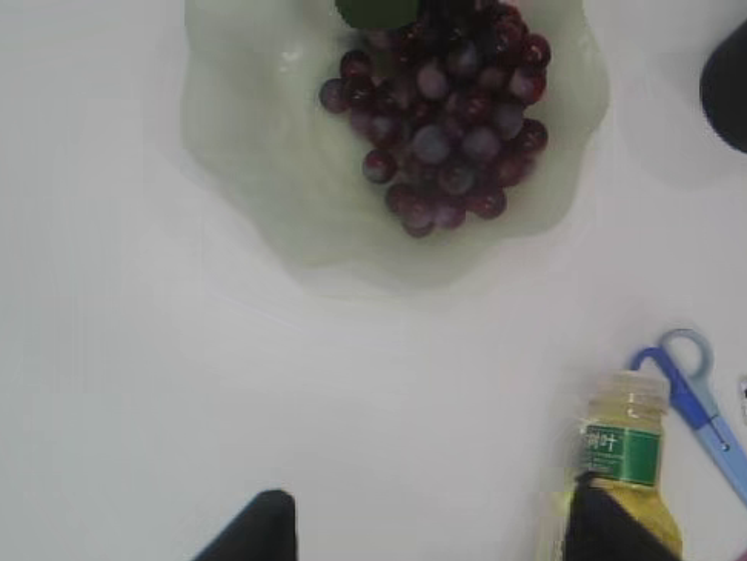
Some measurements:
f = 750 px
If the column index for the grape at (432,146) were accidentally copied from the bottle at (623,426), would it be too small or too large, with columns numbered left to right?
Answer: too large
Which of the grape at (432,146) or the bottle at (623,426) would a wiper moving downward from the image's top border reach sooner?
Answer: the grape
Sweeping a ruler's edge bottom-to-top across the picture, which object does it meet first, the bottle at (623,426) or the grape at (432,146)?
Answer: the bottle
A gripper sweeps horizontally across the image from the right edge to the left edge. Which does it pass first, the grape at (432,146) or the bottle at (623,426)?
Answer: the bottle
